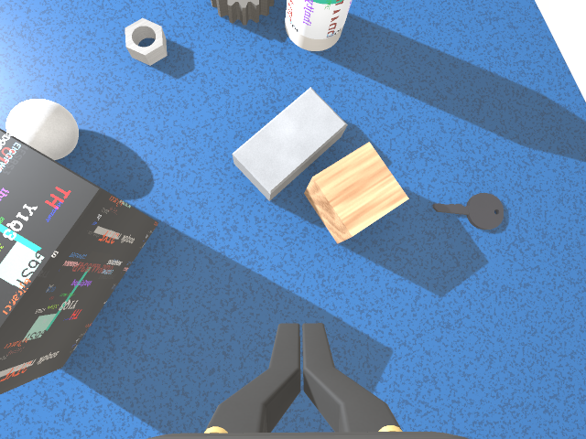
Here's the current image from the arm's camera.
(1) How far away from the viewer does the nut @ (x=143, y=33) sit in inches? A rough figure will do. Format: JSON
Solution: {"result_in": 11}
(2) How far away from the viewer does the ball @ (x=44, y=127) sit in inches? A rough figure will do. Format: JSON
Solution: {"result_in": 9}
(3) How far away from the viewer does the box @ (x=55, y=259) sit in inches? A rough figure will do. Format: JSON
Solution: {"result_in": 6}
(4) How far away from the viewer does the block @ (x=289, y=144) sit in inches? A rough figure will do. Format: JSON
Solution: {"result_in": 10}
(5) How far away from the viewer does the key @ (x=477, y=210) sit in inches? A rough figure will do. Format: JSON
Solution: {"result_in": 11}
